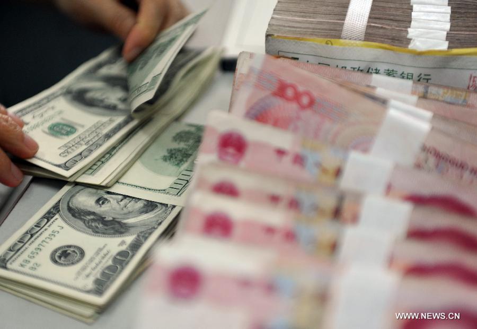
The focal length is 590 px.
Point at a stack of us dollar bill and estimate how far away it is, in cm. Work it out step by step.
Pixel: (113, 107)
Endpoints: (21, 167), (215, 48)
Size in pixels = √((215 − 21)² + (167 − 48)²) = 228 px
Real size ≈ 13.5 cm
Depth = focal length × real size / size in pixels = 590 × 13.5 / 228 = 34.9 cm
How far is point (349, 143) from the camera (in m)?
0.24
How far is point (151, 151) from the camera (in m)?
0.34
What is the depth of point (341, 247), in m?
0.20
